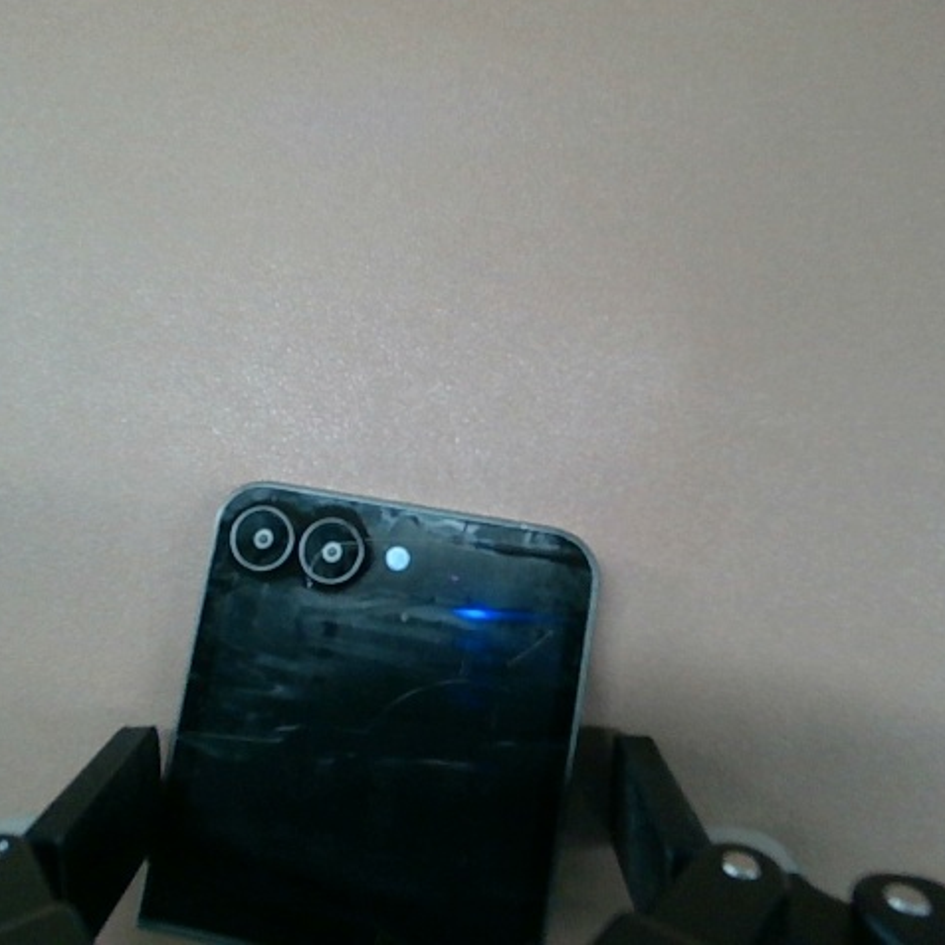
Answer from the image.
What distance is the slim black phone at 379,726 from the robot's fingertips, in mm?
27 millimeters in a straight line.

